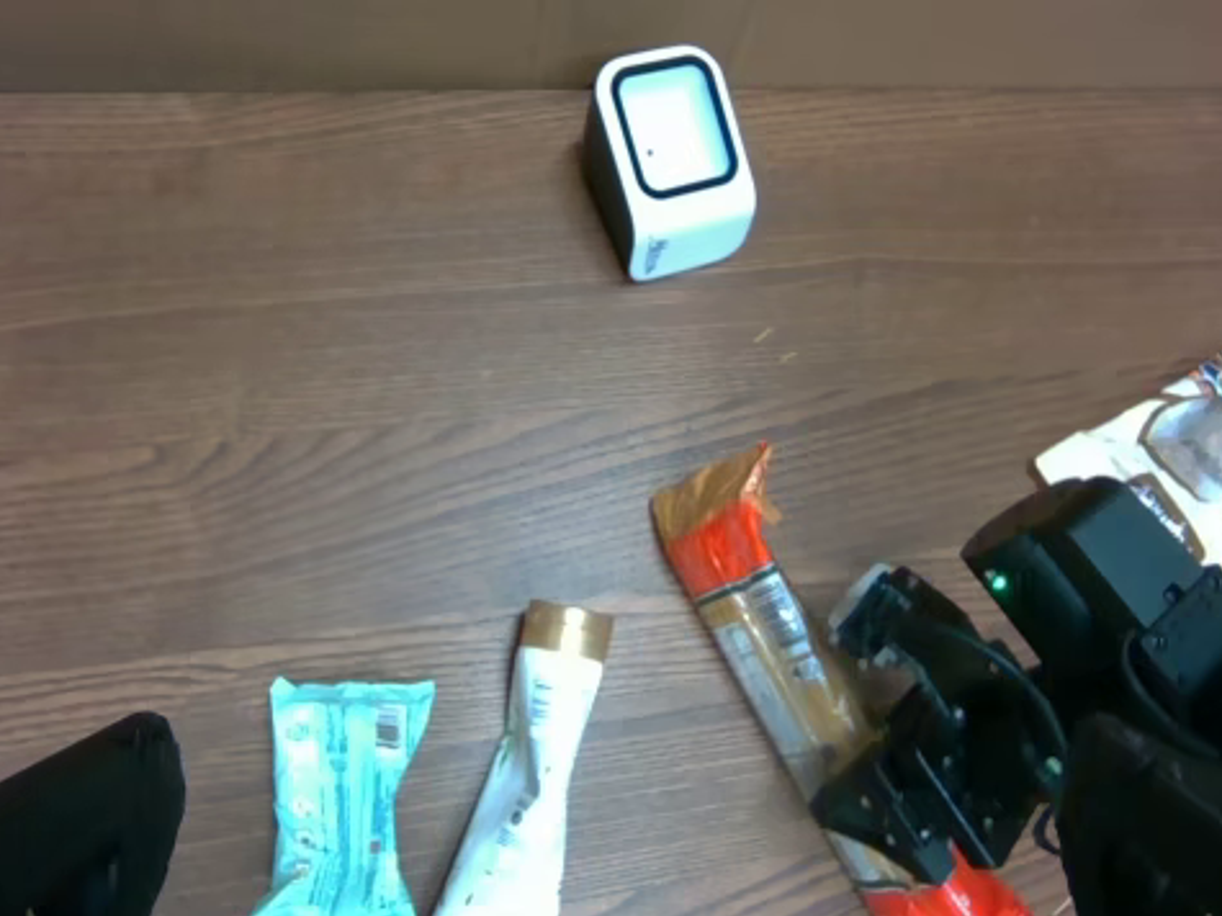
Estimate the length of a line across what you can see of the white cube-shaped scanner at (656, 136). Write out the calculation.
Physical span: about 13.7 cm
Edge pixels: (634, 56), (694, 266)
Span in pixels = sqrt((694 - 634)^2 + (266 - 56)^2) = 218 px
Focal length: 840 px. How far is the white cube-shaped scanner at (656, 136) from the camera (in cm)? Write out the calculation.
Depth = focal length * physical span / span in pixels = 840 * 13.7 / 218 = 52.8 cm
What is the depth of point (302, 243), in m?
0.547
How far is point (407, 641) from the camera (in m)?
0.482
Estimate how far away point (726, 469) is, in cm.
50.5
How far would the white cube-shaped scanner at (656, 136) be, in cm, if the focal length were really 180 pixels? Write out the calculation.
Depth = focal length * physical span / span in pixels = 180 * 13.7 / 218 = 11.3 cm
